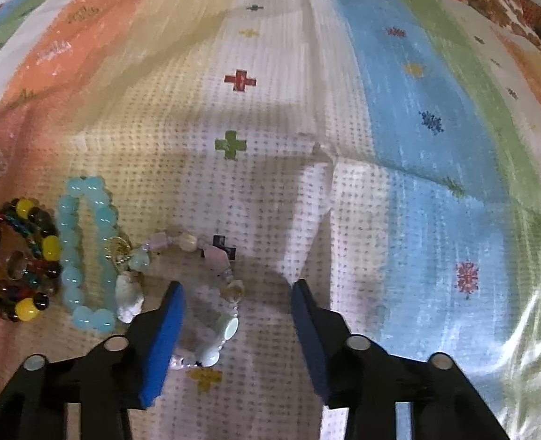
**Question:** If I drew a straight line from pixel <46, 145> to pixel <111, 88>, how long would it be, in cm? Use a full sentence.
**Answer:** Pixel <46, 145> and pixel <111, 88> sit about 6.0cm from each other.

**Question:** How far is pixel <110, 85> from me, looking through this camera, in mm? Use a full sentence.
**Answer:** Looking through the camera, pixel <110, 85> is about 165mm away.

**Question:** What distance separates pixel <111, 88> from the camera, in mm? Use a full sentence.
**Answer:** From the viewpoint of this photo, pixel <111, 88> is 163mm away.

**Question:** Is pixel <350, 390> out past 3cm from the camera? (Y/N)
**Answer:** Y

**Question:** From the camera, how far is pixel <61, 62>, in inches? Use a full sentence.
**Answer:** The z-distance from the camera to pixel <61, 62> is 6.9in.

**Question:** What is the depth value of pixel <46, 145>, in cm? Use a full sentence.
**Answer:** The camera is separated from pixel <46, 145> by 14.5cm.

